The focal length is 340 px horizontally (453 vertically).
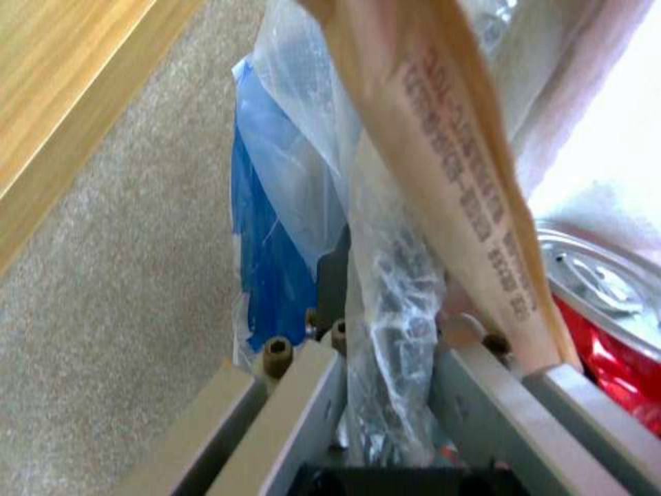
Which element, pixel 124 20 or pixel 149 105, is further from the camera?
pixel 149 105

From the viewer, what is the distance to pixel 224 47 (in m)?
0.427

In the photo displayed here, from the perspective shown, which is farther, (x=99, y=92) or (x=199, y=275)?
(x=199, y=275)

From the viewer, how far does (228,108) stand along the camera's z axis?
0.425 metres

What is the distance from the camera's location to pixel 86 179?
362 millimetres

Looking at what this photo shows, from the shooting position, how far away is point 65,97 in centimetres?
28.3

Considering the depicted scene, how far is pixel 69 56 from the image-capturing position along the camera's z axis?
28.6 centimetres

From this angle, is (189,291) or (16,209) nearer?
(16,209)

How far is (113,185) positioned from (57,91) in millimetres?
101

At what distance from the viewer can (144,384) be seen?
0.372 m

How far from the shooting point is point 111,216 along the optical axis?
368 mm

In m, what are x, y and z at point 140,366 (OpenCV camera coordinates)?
(-0.210, 0.097, 0.371)

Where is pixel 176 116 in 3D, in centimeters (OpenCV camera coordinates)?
(-18.3, -12.1, 40.0)

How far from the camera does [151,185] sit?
0.385 m

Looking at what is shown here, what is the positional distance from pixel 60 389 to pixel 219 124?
0.909 feet

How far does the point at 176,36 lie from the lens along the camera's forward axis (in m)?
0.398

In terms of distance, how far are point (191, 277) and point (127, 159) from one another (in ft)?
0.404

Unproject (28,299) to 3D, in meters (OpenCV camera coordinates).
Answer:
(-0.305, 0.037, 0.337)

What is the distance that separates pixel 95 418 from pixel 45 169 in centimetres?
19.7

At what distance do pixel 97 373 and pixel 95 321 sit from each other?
0.041 m
